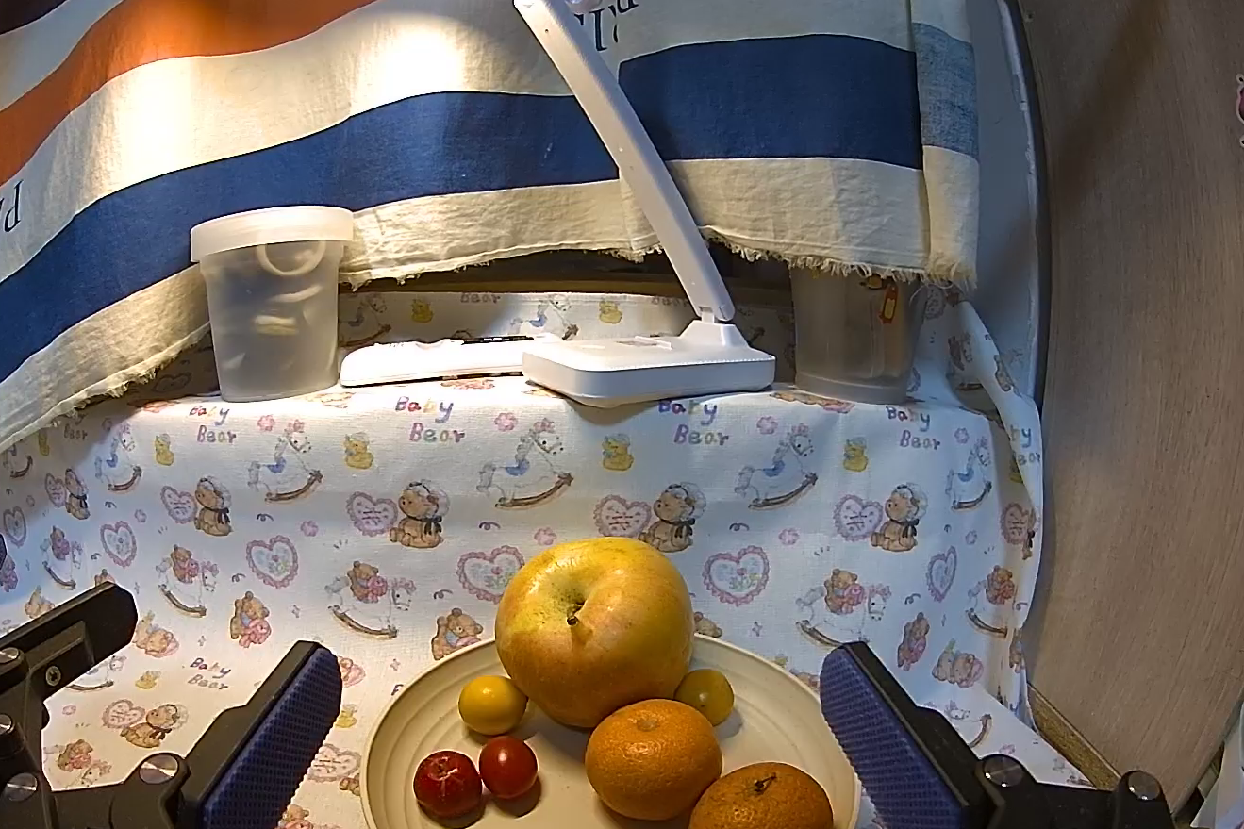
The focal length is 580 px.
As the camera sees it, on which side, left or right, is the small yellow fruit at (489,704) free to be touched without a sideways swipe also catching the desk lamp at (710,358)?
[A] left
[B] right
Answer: A
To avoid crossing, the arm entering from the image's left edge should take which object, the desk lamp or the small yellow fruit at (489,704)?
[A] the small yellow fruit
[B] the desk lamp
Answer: A
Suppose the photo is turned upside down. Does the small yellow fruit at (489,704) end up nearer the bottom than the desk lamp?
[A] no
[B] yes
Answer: A
